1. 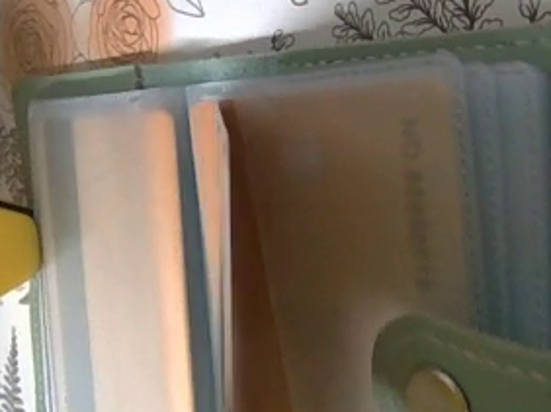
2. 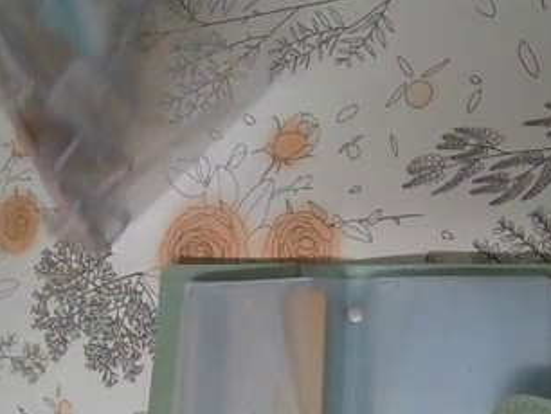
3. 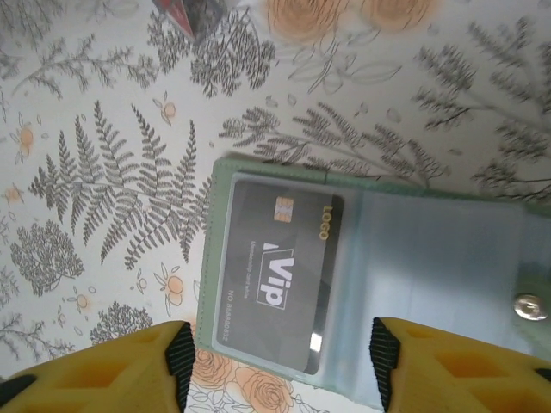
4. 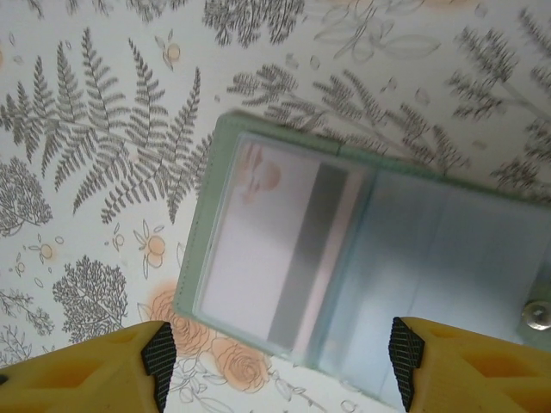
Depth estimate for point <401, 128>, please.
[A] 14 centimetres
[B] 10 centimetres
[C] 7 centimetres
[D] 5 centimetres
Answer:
[A] 14 centimetres
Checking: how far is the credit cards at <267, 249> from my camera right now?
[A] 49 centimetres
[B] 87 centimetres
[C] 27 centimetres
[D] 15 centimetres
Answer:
[D] 15 centimetres
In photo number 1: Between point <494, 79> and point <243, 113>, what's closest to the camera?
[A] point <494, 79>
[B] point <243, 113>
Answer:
[A] point <494, 79>
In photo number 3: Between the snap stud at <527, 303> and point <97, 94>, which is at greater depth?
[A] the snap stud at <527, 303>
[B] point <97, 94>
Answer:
[B] point <97, 94>
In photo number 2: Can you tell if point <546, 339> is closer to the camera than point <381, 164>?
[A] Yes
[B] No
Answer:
[A] Yes
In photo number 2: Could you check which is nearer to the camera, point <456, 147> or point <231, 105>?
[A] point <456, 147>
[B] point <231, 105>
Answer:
[A] point <456, 147>
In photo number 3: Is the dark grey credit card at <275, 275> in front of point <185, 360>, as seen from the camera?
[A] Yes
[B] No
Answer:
[B] No
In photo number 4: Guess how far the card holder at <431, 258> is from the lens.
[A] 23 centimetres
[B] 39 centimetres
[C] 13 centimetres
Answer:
[C] 13 centimetres
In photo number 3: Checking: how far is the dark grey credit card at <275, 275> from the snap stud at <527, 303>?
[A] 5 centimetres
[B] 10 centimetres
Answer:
[B] 10 centimetres
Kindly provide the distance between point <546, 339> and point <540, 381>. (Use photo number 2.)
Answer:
1 centimetre.
